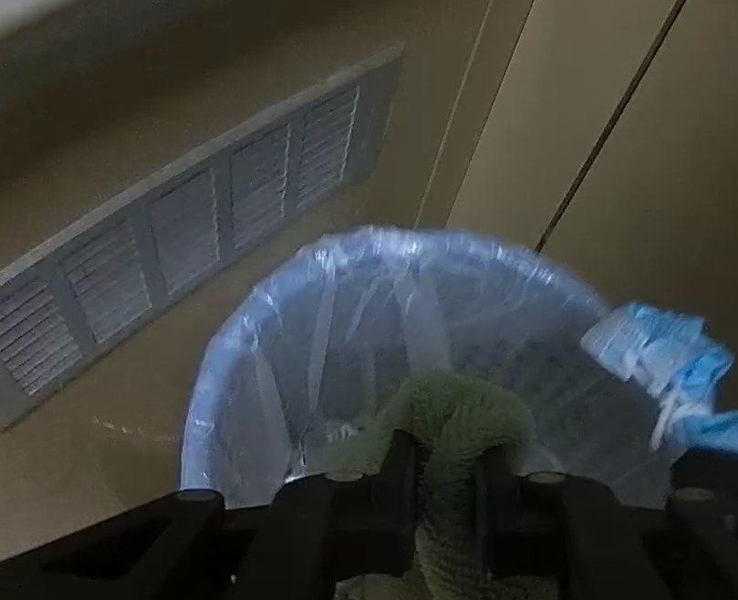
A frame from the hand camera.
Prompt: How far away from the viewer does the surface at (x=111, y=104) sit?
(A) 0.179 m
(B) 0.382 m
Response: A

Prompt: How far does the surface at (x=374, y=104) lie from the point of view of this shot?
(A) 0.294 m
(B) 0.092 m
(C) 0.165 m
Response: A

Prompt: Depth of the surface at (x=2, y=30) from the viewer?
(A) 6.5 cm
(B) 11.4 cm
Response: B

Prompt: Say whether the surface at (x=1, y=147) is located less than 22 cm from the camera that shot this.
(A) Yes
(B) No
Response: A

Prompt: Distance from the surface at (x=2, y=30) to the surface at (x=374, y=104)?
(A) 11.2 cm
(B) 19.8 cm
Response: B

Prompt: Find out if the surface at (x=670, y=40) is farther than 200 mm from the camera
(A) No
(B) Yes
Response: B

